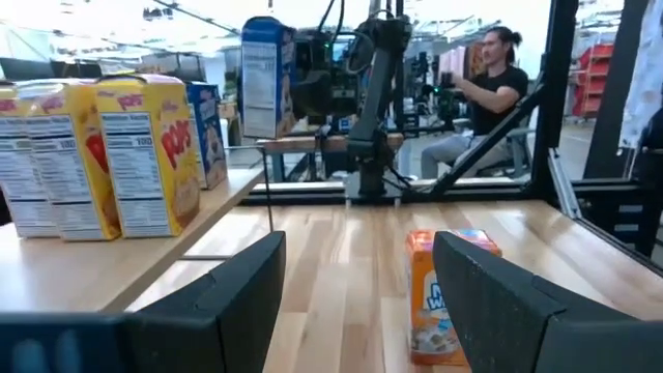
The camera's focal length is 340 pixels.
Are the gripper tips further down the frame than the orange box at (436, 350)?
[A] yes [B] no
[B]
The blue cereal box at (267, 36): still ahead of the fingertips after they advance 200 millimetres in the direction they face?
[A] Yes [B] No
[A]
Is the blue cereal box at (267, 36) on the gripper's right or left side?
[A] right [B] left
[B]
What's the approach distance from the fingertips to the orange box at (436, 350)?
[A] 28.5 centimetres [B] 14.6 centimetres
[B]
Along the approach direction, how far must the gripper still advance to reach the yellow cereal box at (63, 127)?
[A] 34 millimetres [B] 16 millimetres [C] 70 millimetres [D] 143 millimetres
[D]
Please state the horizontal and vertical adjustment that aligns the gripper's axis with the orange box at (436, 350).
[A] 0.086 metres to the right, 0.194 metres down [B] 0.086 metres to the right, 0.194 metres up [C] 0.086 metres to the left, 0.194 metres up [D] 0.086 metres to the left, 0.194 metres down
[A]
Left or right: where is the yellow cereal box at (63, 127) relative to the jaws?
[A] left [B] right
[A]
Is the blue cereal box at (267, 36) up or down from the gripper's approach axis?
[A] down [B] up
[B]
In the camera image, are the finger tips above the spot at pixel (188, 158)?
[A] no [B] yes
[A]
